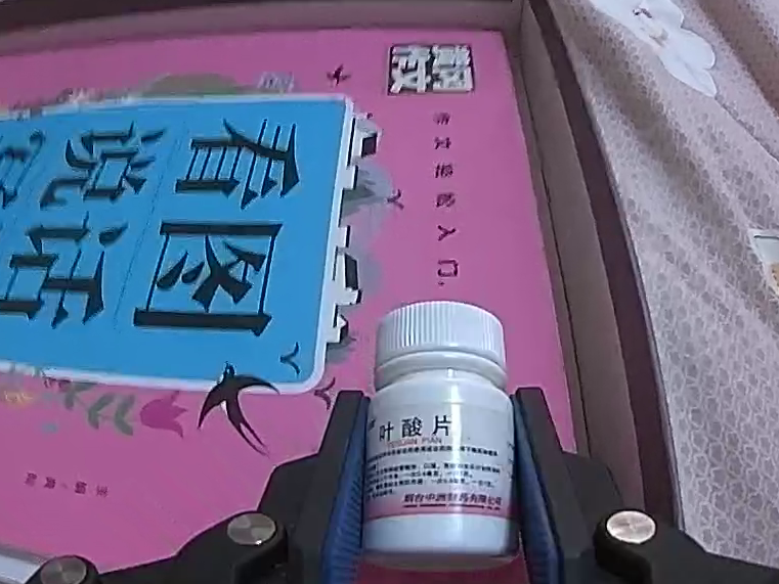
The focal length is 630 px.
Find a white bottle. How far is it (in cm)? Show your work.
Position in the image: (438, 433)
Opposite edges: (366, 434), (513, 434)
Apparent size = 513 - 366 = 147 px
Actual size ~ 2.5 cm
Distance from the camera = focal length * actual size / apparent size = 630 * 2.5 / 147 = 10.7 cm
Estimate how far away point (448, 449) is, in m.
0.097
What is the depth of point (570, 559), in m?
0.072
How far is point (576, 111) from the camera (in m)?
0.177
